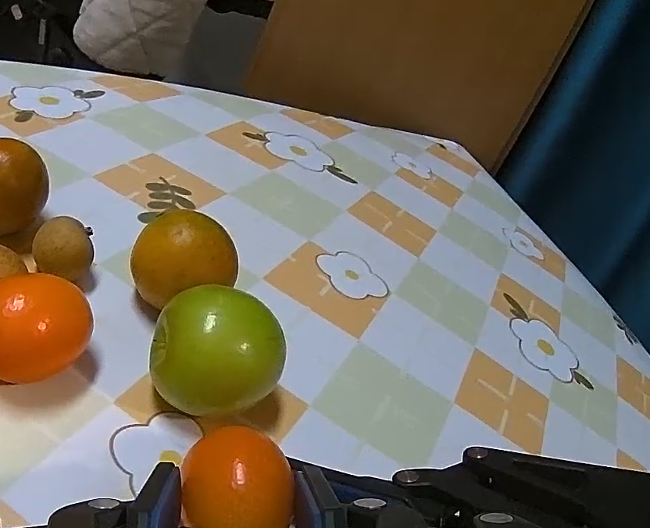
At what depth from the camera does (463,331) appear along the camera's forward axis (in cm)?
32.5

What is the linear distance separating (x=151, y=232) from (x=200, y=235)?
20 millimetres

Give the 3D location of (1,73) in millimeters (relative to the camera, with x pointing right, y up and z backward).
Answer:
(-227, 148, -363)

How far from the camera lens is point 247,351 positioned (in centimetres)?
18.9

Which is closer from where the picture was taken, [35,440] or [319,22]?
[35,440]

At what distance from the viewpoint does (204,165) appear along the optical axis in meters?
0.354

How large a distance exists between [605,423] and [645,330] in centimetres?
27.2

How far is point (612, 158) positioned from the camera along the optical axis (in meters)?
0.588

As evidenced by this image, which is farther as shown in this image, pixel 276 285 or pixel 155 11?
pixel 155 11

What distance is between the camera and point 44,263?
215 millimetres

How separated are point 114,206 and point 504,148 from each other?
0.514m

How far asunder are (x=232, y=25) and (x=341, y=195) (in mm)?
747

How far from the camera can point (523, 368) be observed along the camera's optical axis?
324mm

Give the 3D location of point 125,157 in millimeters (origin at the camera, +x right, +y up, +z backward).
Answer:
(-115, 65, -328)

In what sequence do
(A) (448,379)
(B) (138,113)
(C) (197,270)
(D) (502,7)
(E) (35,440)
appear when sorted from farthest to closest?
1. (D) (502,7)
2. (B) (138,113)
3. (A) (448,379)
4. (C) (197,270)
5. (E) (35,440)

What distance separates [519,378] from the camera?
314mm

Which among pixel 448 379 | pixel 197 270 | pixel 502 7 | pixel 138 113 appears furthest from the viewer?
pixel 502 7

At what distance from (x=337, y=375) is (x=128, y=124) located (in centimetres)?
22.4

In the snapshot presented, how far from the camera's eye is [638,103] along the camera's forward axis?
1.838 ft

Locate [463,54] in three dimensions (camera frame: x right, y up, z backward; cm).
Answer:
(16.0, 23.6, -61.5)

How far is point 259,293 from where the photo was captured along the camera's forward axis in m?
0.276

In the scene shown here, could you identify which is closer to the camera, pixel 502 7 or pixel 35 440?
pixel 35 440

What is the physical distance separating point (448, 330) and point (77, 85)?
1.001 feet
